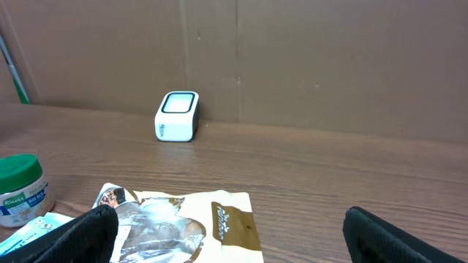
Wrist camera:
The forward offset of the green round cap from the gripper's fingertips along the gripper's pointing direction is 20 centimeters.
The lateral correction needed for the green-capped container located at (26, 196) is to the left.
Depth-wise, along the approach, the green-capped container lies in front of the fingers by 18 centimeters.
